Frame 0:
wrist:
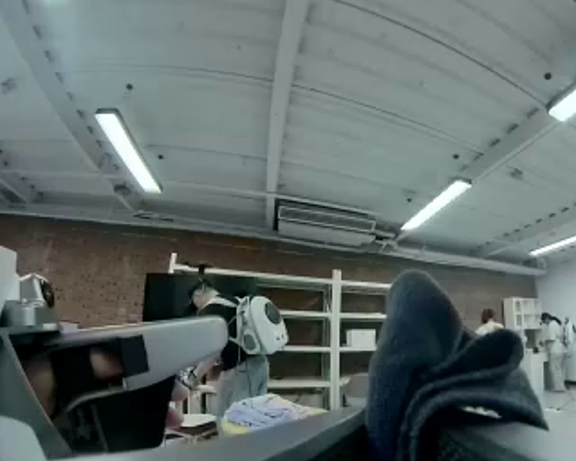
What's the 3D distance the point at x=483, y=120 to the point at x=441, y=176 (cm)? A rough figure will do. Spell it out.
ninety-one centimetres
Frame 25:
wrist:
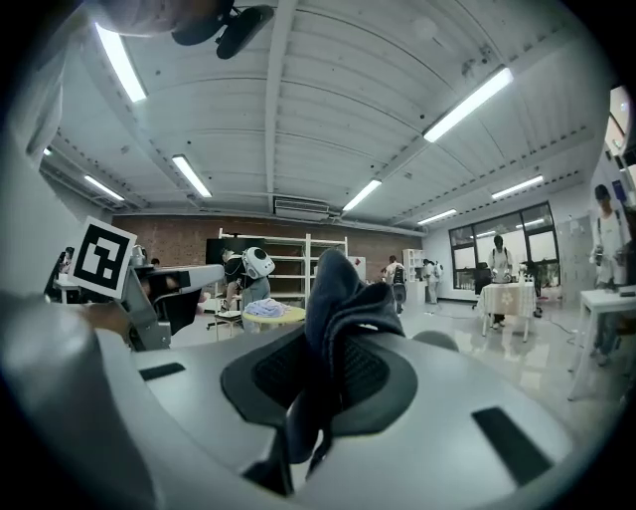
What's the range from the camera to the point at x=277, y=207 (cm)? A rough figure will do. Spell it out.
three hundred thirty-one centimetres
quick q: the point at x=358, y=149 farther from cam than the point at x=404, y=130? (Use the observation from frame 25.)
yes
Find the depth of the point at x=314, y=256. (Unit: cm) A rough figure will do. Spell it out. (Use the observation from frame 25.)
four hundred thirteen centimetres
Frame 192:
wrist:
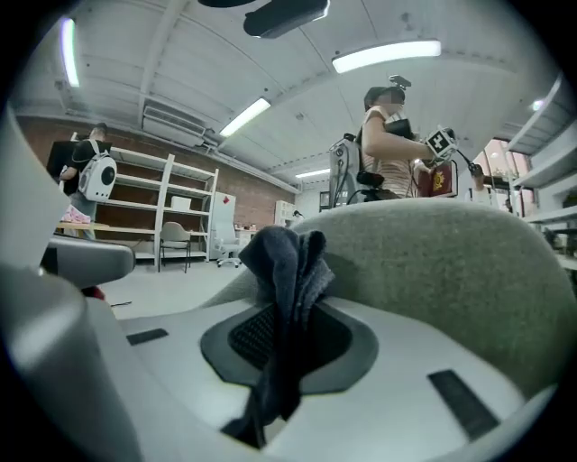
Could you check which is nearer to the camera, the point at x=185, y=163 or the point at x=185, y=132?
the point at x=185, y=132
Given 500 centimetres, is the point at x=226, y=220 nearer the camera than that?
yes
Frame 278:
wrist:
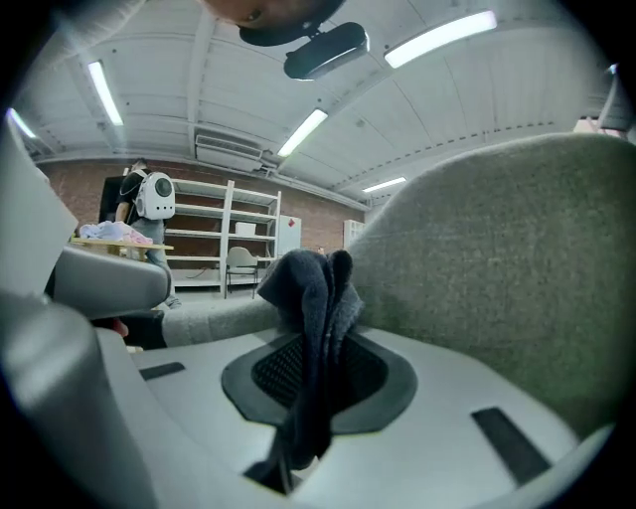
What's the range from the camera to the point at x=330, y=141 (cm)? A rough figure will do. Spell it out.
two hundred fifty-nine centimetres
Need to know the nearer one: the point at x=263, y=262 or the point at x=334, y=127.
the point at x=334, y=127
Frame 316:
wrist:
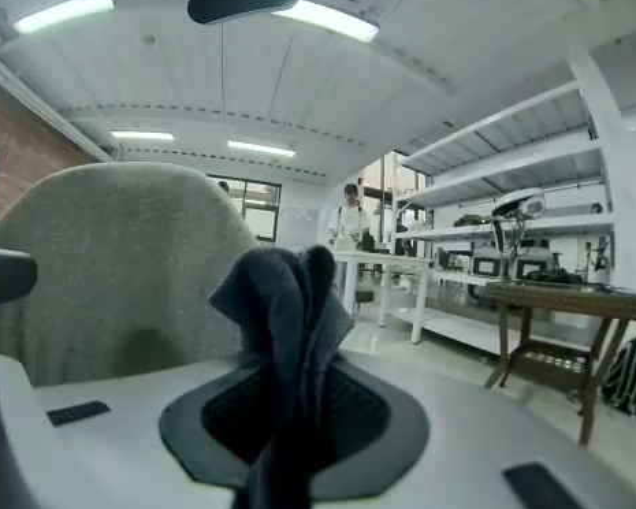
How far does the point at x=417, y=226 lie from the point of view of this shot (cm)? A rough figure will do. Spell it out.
two hundred twenty-two centimetres
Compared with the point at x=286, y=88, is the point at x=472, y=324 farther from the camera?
no
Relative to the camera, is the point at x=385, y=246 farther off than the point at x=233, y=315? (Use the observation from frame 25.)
yes
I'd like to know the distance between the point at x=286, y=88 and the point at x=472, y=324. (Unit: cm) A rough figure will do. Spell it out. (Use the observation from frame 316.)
three hundred forty-two centimetres
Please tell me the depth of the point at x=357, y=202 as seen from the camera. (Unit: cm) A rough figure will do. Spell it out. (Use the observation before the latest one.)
five hundred five centimetres
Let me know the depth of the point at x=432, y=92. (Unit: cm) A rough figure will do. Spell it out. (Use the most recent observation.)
two hundred nine centimetres
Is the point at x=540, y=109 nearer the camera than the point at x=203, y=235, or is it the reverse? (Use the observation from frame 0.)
the point at x=540, y=109
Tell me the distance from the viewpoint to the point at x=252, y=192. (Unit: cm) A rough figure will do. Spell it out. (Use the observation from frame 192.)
four hundred thirty centimetres
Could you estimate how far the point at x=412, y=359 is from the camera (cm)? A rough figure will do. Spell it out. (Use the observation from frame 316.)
one hundred forty-two centimetres
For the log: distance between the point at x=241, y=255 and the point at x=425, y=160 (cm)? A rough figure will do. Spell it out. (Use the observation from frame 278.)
three hundred ninety-one centimetres
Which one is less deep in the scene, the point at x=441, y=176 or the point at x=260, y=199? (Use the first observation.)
the point at x=441, y=176
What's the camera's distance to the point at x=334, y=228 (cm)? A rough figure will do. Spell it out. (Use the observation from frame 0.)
three hundred sixty-seven centimetres
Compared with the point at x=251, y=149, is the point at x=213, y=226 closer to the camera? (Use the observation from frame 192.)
yes
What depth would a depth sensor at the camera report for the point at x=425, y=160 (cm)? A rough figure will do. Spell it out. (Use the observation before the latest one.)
two hundred fifty-eight centimetres
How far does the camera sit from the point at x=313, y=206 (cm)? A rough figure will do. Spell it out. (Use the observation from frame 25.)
three hundred fifty-three centimetres
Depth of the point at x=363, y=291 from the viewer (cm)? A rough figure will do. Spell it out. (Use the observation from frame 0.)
three hundred eighty-eight centimetres
